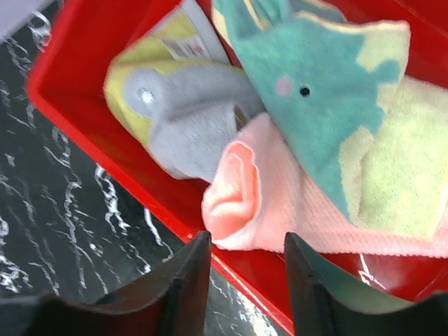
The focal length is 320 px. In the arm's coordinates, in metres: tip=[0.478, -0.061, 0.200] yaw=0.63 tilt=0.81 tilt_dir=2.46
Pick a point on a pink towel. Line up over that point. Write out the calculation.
Pink towel: pixel (260, 196)
Where the gripper would land: (288, 206)
Offset right in the image: about -0.014 m
Offset up in the image: about 0.013 m
Image right, in the arm's axes = (cos(yaw), sin(yaw)) = (cos(0.63), sin(0.63)) = (0.808, 0.589)
Image up, in the arm's axes = (-sin(yaw), cos(yaw)) = (-0.589, 0.808)
Move = offset right * image right + offset up * image up = -0.014 * (0.808, 0.589) + 0.013 * (-0.589, 0.808) = (-0.019, 0.002) m
New position = tip + move = (0.478, -0.061) + (-0.019, 0.002) = (0.459, -0.059) m
Distance to move = sqrt((-0.019)^2 + 0.002^2) = 0.019 m
Lined up before the move (within 0.02 m)? 0.019 < 0.02, so yes
